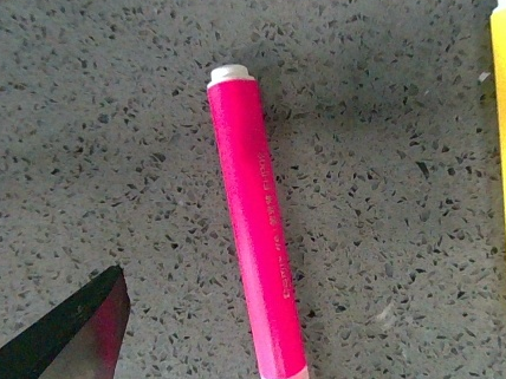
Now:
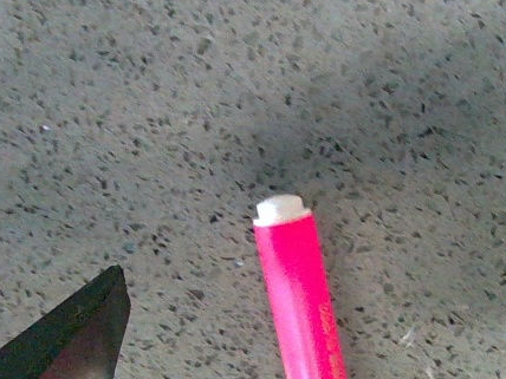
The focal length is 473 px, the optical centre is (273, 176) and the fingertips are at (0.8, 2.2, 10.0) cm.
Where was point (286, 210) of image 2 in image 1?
[234, 75]
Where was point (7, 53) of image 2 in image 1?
out of view
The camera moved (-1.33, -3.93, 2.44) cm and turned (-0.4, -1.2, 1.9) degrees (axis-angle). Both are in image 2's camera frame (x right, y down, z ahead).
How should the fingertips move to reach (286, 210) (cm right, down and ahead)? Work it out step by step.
Match in image 1: (234, 75)
Lens distortion: small
Without the rotation = (234, 75) rotated by (0.4, 1.2, -1.9) degrees = (241, 73)
Disparity in y = 73 - 210 = -137 px
Pixels from centre = 73 - 176 = -103 px
Depth = (focal length * move down - pixels from centre * move ahead) / disparity = (473 * (-3.93) - (-103) * 2.44) / (-137) = (-1858.89 - (-251.32)) / (-137) = -1607.57 / (-137) = 11.7 cm
Right of the camera = (x - centre x) * depth / focal length = (286 - 273) * 11.7 / 473 = 0.3 cm
Down from the camera = (y - centre y) * depth / focal length = (210 - 176) * 11.7 / 473 = 0.8 cm
Offset = (right, down, depth) - fingertips = (0.3, 0.8, 11.7) - (0.8, 2.2, 10.0) = (-0.5, -1.4, 1.7) cm
Would closing now pinch that exact spot? no
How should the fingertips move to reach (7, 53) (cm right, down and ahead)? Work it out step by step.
Match in image 1: out of view, so can't triangulate
Estimated depth ≈ 13.8 cm
Right of the camera = (x - centre x) * depth / focal length = (7 - 273) * 13.8 / 473 = -7.8 cm
Down from the camera = (y - centre y) * depth / focal length = (53 - 176) * 13.8 / 473 = -3.6 cm
Offset = (right, down, depth) - fingertips = (-7.8, -3.6, 13.8) - (0.8, 2.2, 10.0) = (-8.6, -5.8, 3.8) cm
Would closing now pinch that exact spot? no
